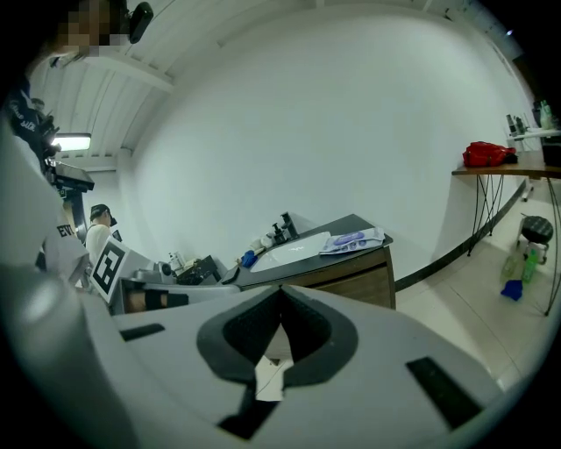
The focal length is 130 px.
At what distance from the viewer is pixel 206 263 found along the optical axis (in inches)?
41.08

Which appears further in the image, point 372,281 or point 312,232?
point 312,232

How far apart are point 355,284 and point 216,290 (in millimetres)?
439

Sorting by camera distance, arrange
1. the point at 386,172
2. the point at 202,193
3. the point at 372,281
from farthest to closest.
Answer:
1. the point at 202,193
2. the point at 386,172
3. the point at 372,281

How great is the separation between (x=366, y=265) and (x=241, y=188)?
0.871 metres

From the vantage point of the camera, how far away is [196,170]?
0.984 metres

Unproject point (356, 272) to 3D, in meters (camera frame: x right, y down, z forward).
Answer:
(0.243, 0.161, 0.380)

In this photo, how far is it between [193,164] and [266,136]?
0.703 meters

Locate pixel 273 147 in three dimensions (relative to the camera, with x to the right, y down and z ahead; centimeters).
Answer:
(-5.3, -49.3, 80.4)

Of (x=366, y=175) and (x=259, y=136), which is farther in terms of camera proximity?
(x=259, y=136)

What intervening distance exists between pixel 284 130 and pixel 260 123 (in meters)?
0.183

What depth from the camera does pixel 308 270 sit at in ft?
1.379

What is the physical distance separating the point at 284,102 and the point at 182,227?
1410 mm

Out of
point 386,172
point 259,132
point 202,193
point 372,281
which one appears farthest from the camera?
point 202,193

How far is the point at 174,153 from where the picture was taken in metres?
1.015

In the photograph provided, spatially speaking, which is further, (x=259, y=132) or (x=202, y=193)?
(x=202, y=193)

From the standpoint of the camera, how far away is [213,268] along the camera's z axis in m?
1.091

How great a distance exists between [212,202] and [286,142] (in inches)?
28.46

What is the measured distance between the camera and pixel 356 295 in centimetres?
39.8

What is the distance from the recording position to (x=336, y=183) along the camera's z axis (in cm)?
76.4

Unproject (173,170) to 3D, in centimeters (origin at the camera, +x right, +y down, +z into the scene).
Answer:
(-106.5, -51.7, 105.6)

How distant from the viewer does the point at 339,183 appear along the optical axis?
2.492 feet

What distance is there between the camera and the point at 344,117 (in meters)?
0.657
